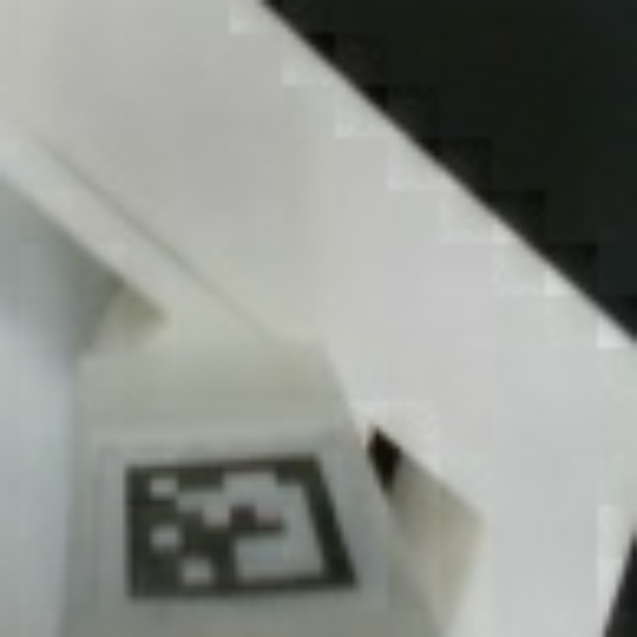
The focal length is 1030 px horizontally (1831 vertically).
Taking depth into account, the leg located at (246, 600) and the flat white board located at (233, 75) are 2 inches apart.
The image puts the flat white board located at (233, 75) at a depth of 5 inches.
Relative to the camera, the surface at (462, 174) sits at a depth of 7 inches.
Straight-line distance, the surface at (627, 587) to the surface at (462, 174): 2 inches.
